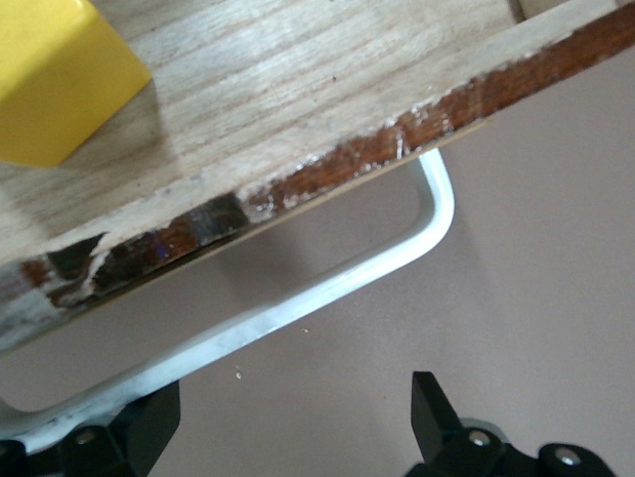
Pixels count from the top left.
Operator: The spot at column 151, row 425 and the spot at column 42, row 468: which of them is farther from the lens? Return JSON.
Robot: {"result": "spot at column 151, row 425"}
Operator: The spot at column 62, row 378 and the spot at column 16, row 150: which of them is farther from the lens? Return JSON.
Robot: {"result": "spot at column 62, row 378"}
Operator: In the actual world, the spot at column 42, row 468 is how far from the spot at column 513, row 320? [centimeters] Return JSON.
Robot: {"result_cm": 28.9}
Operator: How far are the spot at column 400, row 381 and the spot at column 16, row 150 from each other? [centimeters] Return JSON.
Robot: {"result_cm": 25.7}
